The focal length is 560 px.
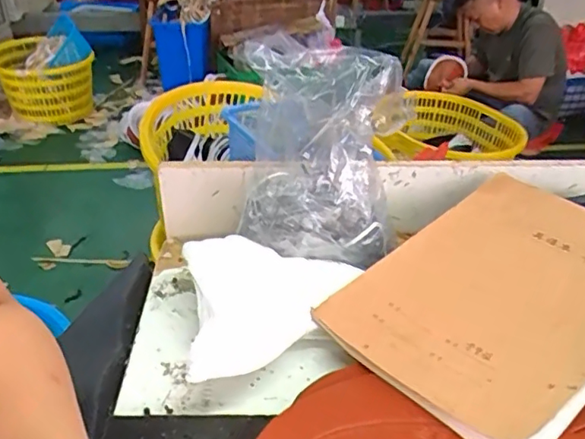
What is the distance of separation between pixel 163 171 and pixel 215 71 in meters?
2.30

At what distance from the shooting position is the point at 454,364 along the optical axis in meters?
0.39

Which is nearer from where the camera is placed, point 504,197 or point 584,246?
point 584,246

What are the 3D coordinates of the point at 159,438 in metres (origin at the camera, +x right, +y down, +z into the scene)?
(-0.088, 0.145, 0.368)

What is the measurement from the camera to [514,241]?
0.49m

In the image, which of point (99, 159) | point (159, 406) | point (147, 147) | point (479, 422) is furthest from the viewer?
point (99, 159)

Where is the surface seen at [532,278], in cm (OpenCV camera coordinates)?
(20.0, 4.9, 46.4)

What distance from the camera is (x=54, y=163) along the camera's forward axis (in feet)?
8.29

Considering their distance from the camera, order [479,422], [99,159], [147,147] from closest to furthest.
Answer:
[479,422]
[147,147]
[99,159]

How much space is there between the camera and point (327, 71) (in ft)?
1.58

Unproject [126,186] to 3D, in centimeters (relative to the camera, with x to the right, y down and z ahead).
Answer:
(-69.3, -13.8, 232.5)

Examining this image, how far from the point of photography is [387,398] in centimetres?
38.4

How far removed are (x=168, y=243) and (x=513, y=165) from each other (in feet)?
1.22

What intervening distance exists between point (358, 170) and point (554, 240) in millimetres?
184

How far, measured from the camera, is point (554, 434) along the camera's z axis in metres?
0.34

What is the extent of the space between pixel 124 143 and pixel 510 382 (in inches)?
95.55

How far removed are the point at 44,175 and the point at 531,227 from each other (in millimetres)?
2421

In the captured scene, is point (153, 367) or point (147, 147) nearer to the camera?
point (153, 367)

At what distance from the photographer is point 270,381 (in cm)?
43.2

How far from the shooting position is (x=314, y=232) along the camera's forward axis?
476mm

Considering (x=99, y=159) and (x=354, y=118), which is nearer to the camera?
(x=354, y=118)

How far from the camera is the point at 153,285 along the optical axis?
527mm

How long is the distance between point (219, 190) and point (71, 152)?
2.30 m
